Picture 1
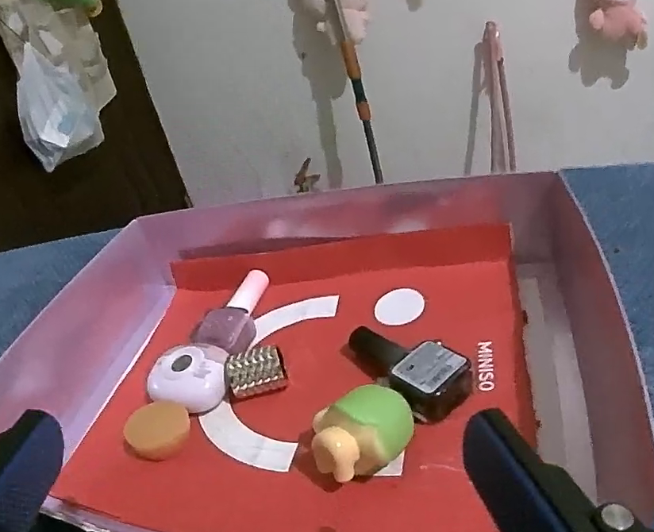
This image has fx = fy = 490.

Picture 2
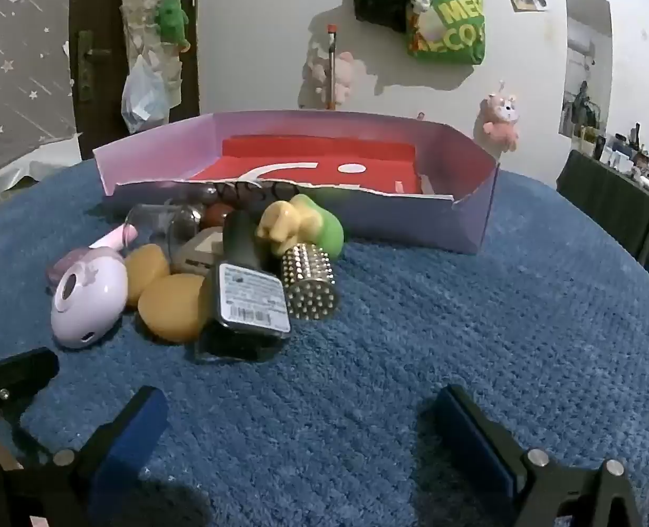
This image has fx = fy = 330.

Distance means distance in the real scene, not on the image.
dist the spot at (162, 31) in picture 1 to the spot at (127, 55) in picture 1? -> Somewhere around 134 mm.
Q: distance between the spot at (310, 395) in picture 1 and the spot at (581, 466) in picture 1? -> Around 150 mm, point to point.
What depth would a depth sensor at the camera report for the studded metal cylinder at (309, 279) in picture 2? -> The depth is 139 mm.
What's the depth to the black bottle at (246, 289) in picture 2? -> Close to 122 mm.
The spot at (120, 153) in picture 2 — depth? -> Roughly 254 mm from the viewpoint.
